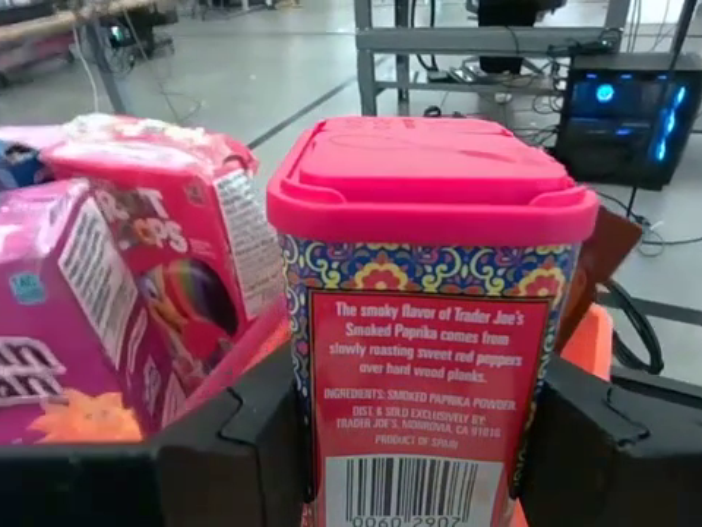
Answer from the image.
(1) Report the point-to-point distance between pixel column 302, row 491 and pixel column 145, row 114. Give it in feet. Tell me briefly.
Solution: Best guess: 11.5 feet.
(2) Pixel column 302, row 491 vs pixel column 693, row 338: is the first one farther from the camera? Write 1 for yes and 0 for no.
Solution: 0
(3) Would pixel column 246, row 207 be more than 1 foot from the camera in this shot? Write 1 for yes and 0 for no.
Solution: 0
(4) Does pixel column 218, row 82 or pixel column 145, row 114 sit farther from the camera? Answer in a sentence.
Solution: The farther one is pixel column 218, row 82.
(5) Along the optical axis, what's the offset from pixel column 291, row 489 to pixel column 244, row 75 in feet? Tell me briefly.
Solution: By about 12.2 feet.
